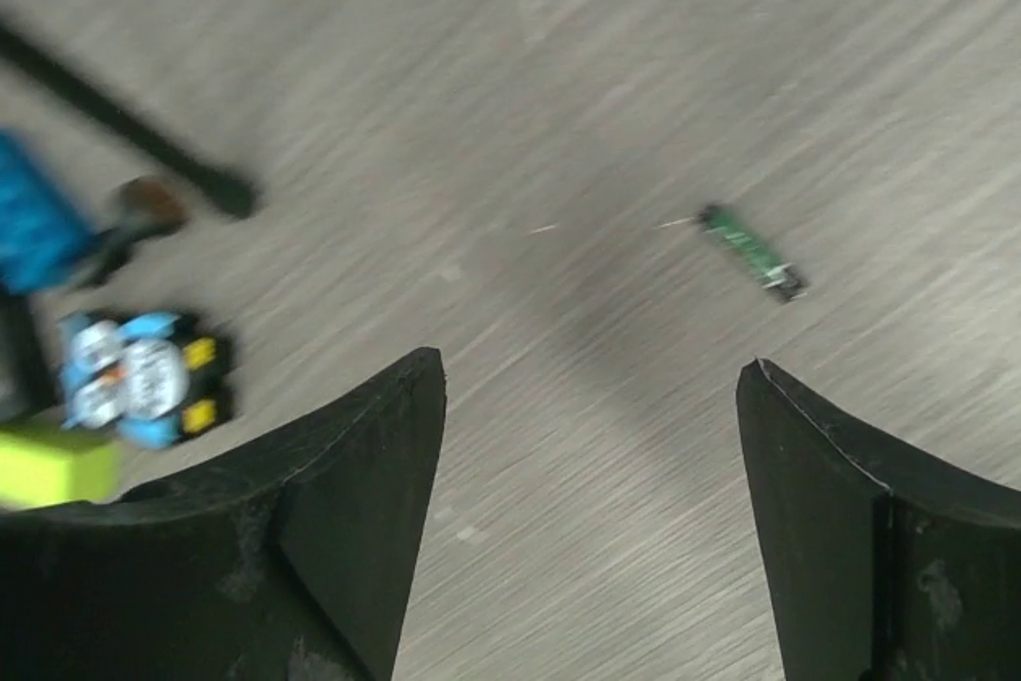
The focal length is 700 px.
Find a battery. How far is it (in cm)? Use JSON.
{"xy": [773, 271], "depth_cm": 24.5}
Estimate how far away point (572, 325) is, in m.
0.264
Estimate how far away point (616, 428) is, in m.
0.264
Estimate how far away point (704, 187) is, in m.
0.251
